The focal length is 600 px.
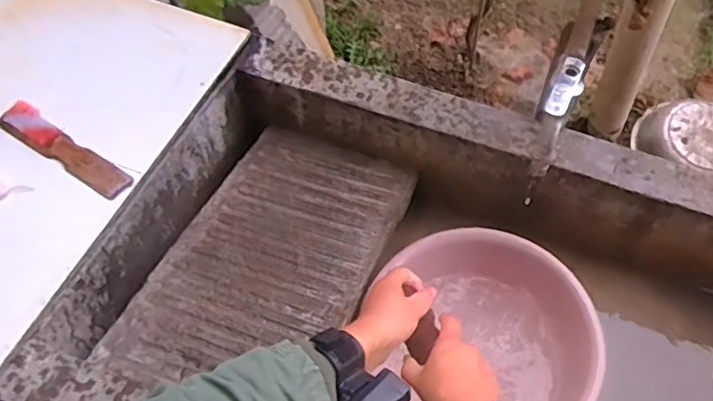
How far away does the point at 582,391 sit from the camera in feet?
2.437

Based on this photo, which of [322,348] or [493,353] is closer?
[322,348]

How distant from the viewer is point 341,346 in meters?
0.512

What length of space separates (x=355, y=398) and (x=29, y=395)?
15.79 inches

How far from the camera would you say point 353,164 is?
0.993 metres

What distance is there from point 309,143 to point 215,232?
237 mm

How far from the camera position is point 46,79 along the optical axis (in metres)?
0.900

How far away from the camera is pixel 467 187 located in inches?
38.16

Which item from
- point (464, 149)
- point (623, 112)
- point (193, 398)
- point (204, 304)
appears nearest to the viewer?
point (193, 398)

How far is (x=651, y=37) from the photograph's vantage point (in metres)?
1.476

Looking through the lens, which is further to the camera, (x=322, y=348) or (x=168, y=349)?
(x=168, y=349)

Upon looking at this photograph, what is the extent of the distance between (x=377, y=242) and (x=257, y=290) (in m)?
0.187

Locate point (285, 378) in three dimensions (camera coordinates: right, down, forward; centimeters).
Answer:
(-5.3, 13.7, 46.6)

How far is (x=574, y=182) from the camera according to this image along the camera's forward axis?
2.809ft

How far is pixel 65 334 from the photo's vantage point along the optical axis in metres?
0.788

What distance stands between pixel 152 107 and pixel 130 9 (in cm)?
16.2

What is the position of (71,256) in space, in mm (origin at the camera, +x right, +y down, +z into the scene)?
(-345, 69, 770)

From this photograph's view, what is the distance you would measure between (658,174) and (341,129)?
489mm

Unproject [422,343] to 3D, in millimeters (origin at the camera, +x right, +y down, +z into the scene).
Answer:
(67, 144, 596)

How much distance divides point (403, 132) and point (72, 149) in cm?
45.5

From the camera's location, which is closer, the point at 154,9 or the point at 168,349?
the point at 168,349

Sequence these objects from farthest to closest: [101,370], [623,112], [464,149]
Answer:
1. [623,112]
2. [464,149]
3. [101,370]

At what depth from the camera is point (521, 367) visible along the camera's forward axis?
845 millimetres
